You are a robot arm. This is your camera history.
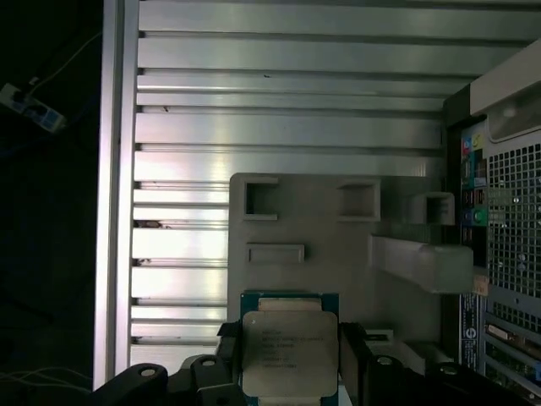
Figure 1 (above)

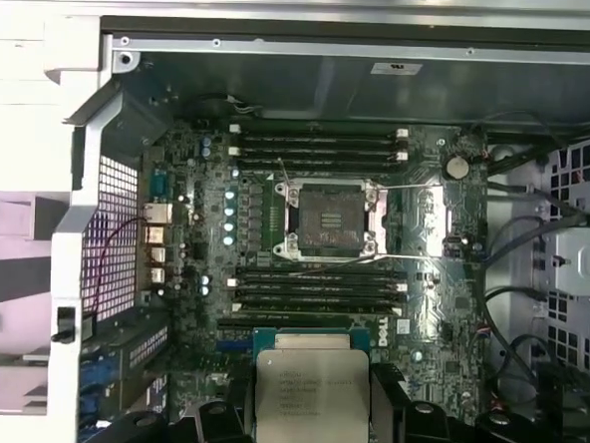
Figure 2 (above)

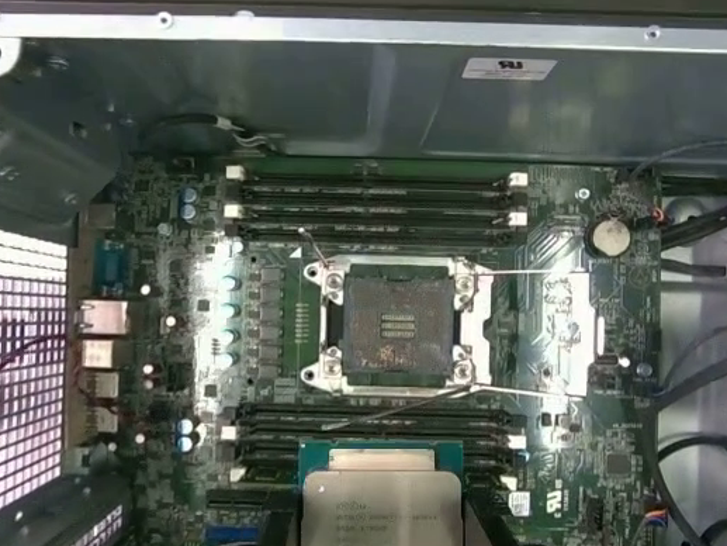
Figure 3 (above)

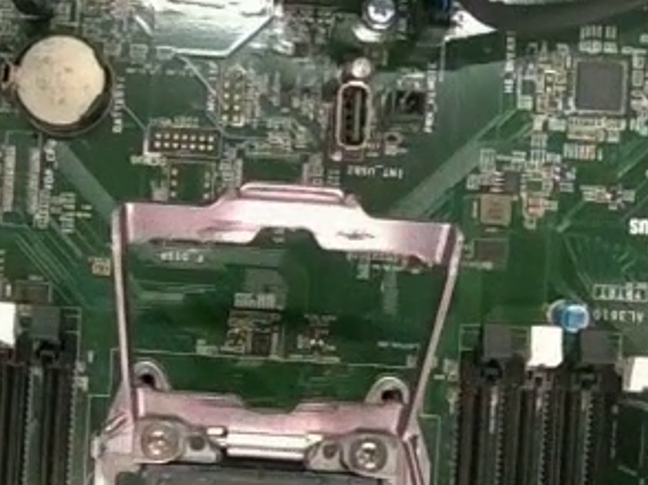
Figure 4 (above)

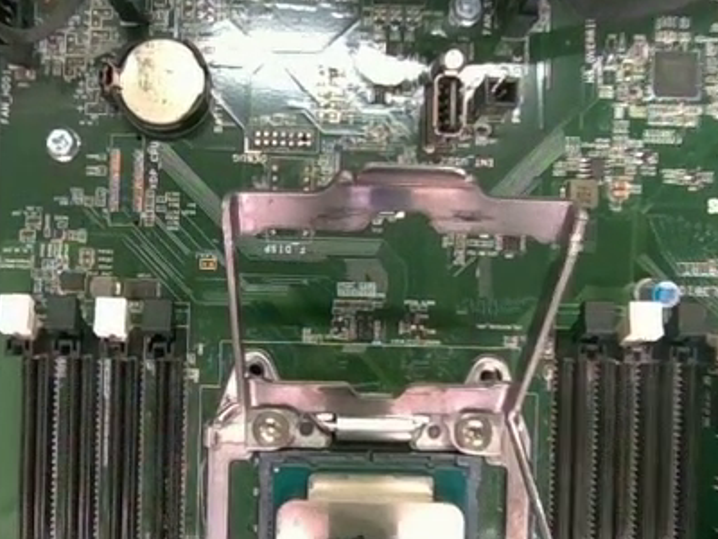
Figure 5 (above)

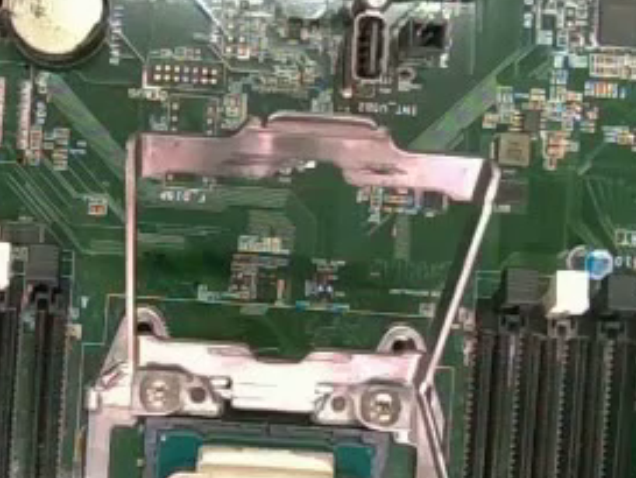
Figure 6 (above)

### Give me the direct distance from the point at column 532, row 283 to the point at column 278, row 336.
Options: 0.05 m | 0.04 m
0.05 m

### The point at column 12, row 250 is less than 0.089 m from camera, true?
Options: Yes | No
No

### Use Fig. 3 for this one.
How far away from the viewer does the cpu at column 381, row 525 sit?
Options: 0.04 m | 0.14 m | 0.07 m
0.14 m

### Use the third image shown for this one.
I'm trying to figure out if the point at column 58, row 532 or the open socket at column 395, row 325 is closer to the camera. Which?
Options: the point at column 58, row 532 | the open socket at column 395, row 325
the point at column 58, row 532

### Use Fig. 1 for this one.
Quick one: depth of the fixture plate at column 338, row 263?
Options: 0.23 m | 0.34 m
0.34 m

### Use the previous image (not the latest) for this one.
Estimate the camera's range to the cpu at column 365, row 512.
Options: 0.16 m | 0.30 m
0.16 m

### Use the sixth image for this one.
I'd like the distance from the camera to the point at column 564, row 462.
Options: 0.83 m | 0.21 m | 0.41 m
0.21 m

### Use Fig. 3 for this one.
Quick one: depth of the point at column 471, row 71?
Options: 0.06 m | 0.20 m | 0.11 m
0.20 m

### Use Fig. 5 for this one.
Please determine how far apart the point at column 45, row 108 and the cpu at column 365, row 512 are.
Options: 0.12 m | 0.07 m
0.12 m

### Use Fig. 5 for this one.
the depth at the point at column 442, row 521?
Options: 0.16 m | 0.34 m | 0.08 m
0.16 m

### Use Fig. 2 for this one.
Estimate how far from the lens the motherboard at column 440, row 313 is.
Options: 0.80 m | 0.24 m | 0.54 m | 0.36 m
0.36 m

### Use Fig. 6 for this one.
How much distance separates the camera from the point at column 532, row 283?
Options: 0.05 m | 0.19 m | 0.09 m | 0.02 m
0.19 m

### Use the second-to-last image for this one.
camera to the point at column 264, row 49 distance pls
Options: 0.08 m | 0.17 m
0.17 m

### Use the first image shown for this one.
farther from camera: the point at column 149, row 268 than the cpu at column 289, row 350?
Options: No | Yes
Yes

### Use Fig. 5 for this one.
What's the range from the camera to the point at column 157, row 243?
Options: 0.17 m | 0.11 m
0.17 m

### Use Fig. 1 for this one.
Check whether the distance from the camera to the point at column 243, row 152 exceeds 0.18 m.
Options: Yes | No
Yes

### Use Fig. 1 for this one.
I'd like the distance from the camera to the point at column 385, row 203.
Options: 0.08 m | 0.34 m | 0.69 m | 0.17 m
0.34 m

